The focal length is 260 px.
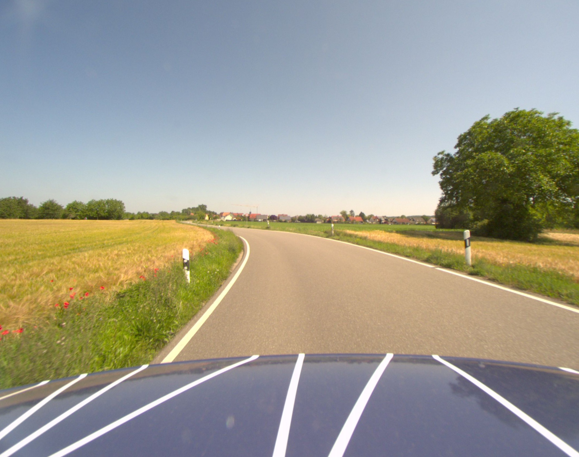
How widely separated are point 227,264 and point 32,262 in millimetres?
8663

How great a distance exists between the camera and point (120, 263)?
34.0 ft

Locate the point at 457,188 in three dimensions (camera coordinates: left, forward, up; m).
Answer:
(-19.91, 29.87, 4.74)

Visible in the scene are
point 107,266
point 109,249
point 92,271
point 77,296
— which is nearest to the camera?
point 77,296

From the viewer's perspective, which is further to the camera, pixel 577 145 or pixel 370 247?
pixel 577 145

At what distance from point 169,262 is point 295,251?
5762 millimetres

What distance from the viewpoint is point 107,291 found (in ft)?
20.2

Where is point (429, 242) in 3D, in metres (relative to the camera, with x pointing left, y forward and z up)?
(-11.83, 21.35, -1.18)

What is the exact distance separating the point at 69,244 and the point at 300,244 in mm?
15539

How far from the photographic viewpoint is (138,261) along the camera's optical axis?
1053 centimetres

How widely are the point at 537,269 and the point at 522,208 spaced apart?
25202mm

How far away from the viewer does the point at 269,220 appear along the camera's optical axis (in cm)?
4050

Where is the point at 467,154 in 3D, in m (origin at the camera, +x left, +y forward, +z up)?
(-20.86, 29.27, 8.60)

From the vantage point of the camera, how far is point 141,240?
22.8 metres

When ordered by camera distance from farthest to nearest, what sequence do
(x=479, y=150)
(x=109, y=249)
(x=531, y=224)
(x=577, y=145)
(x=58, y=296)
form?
(x=479, y=150) → (x=531, y=224) → (x=577, y=145) → (x=109, y=249) → (x=58, y=296)

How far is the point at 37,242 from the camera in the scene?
19172mm

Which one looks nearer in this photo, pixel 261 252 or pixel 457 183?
pixel 261 252

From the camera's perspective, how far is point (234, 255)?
35.6ft

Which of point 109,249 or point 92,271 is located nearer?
point 92,271

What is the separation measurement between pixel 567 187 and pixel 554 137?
501 centimetres

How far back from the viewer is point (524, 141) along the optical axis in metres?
25.2

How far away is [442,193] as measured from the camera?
3447 centimetres

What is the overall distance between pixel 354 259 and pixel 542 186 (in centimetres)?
3152
